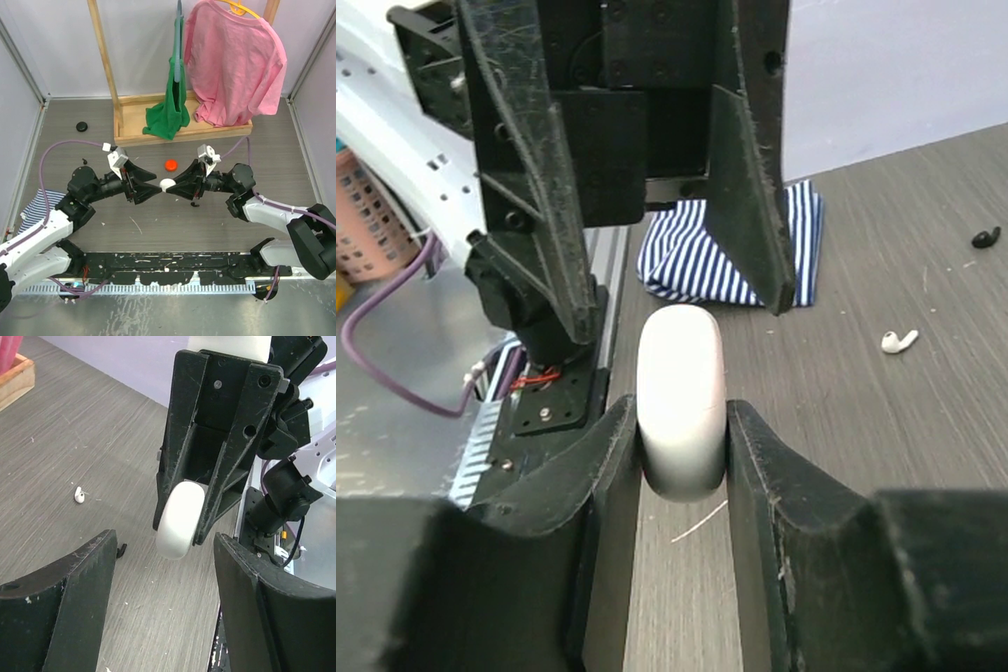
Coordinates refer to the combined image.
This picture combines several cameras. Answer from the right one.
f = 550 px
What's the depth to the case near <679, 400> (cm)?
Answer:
11.8 cm or so.
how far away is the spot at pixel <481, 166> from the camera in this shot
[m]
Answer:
0.186 m, roughly.
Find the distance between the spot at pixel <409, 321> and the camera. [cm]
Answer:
The spot at pixel <409, 321> sits about 71.6 cm away.
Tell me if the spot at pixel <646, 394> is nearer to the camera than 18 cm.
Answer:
Yes
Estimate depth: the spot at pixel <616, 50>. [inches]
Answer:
I'd estimate 7.1 in.
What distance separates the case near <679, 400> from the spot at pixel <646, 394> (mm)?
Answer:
About 8 mm, straight-line.
